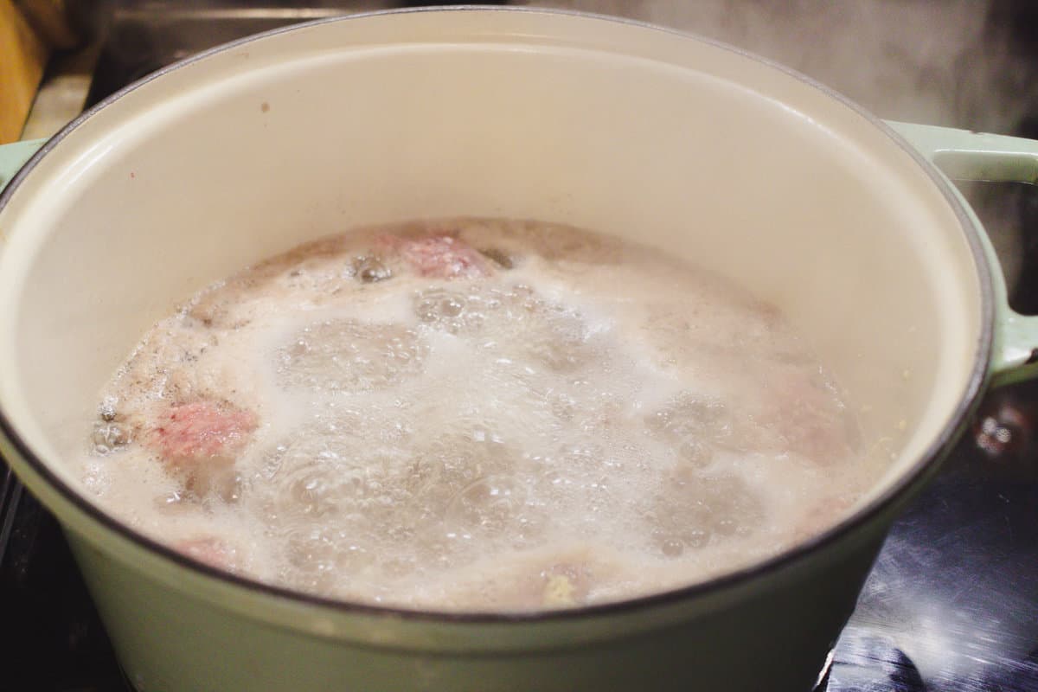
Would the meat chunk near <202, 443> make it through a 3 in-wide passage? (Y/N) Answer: Y
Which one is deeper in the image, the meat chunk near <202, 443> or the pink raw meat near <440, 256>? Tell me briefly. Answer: The pink raw meat sits farther back.
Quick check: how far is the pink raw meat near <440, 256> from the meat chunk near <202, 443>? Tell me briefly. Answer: Approximately 4.6 in.
